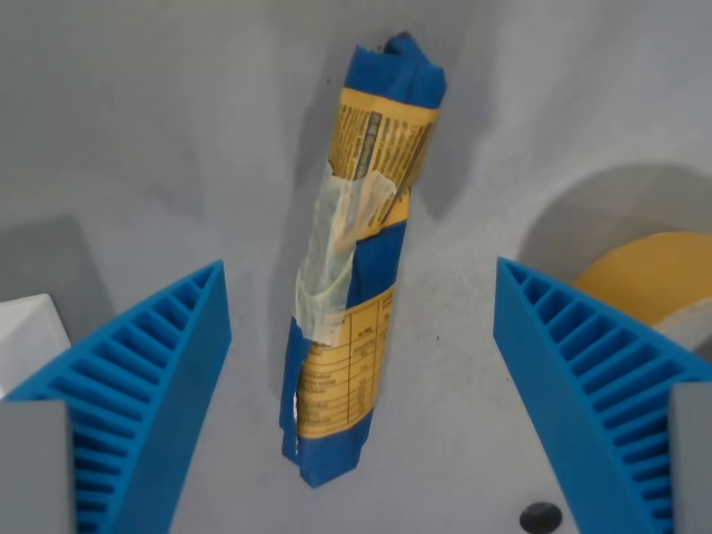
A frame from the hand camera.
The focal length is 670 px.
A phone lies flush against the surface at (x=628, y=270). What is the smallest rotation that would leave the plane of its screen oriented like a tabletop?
About 89°
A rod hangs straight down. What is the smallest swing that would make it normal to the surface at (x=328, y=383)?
About 18°
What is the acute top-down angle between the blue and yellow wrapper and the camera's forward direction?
About 8°
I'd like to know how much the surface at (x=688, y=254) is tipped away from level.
About 88°
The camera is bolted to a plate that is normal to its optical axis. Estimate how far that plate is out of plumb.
About 69°
